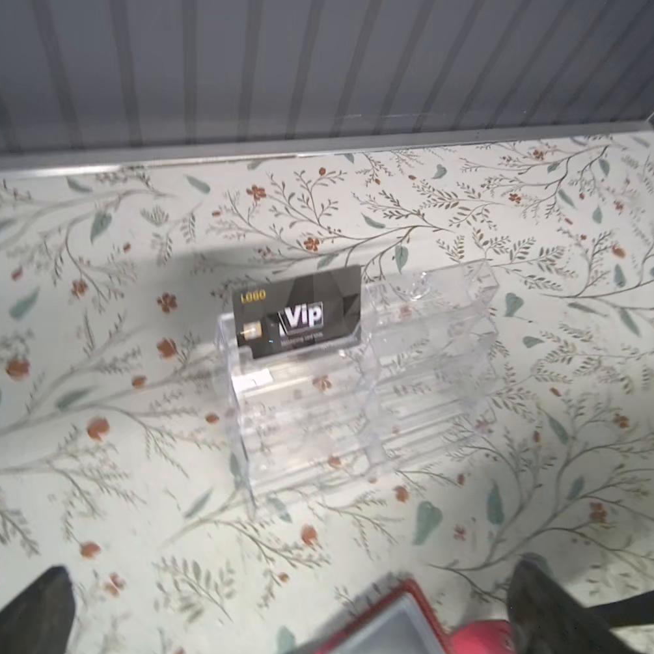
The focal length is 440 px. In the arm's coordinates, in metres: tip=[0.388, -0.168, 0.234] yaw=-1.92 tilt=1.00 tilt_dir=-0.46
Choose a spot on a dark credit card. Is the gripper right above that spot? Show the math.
Dark credit card: pixel (302, 312)
Where the gripper would land: (227, 601)
Offset right in the picture: about 0.032 m
Offset up in the picture: about 0.147 m
Picture right, in the arm's axes = (cos(yaw), sin(yaw)) = (cos(-1.92), sin(-1.92)) = (-0.342, -0.940)
Picture up, in the arm's axes = (-sin(yaw), cos(yaw)) = (0.940, -0.342)
Move = offset right * picture right + offset up * picture up = 0.032 * (-0.342, -0.940) + 0.147 * (0.940, -0.342) = (0.127, -0.080) m
Target = tip + move = (0.388, -0.168) + (0.127, -0.080) = (0.515, -0.248) m
Distance to move = sqrt(0.127^2 + (-0.080)^2) = 0.150 m
Lined up (within 0.02 m)? 0.150 >= 0.02, so no
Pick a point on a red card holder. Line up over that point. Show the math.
Red card holder: pixel (484, 640)
Where the gripper would land: (227, 601)
Offset right in the picture: about 0.170 m
Offset up in the picture: about -0.021 m
Picture right, in the arm's axes = (cos(yaw), sin(yaw)) = (cos(-1.92), sin(-1.92)) = (-0.342, -0.940)
Picture up, in the arm's axes = (-sin(yaw), cos(yaw)) = (0.940, -0.342)
Move = offset right * picture right + offset up * picture up = 0.170 * (-0.342, -0.940) + (-0.021) * (0.940, -0.342) = (-0.078, -0.153) m
Target = tip + move = (0.388, -0.168) + (-0.078, -0.153) = (0.310, -0.321) m
Distance to move = sqrt((-0.078)^2 + (-0.153)^2) = 0.172 m
Lined up before the move (within 0.02 m)? 0.172 >= 0.02, so no
